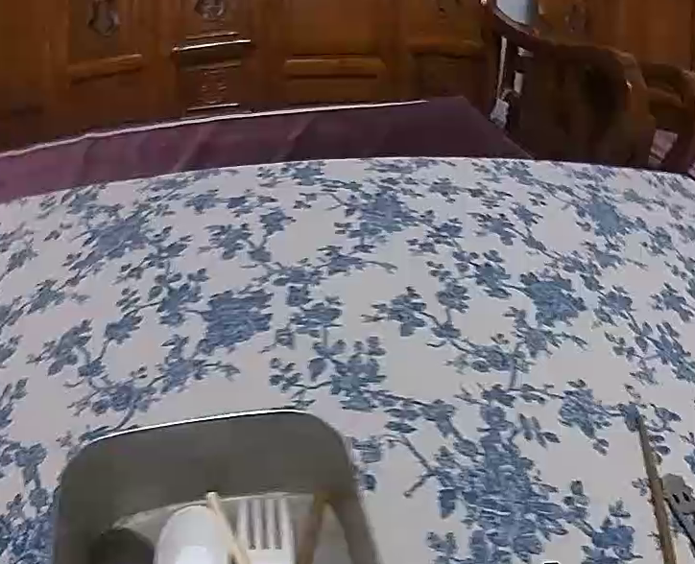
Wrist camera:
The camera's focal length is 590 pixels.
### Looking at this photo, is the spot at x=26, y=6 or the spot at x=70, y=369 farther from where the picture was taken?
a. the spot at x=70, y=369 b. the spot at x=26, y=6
b. the spot at x=26, y=6

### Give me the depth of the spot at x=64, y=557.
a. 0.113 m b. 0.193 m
b. 0.193 m

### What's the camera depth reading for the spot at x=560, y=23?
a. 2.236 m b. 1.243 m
b. 1.243 m

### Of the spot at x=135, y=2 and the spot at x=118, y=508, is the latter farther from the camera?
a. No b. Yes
a. No

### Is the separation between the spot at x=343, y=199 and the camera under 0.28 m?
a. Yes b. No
b. No

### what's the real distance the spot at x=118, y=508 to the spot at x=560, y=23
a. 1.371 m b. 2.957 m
a. 1.371 m

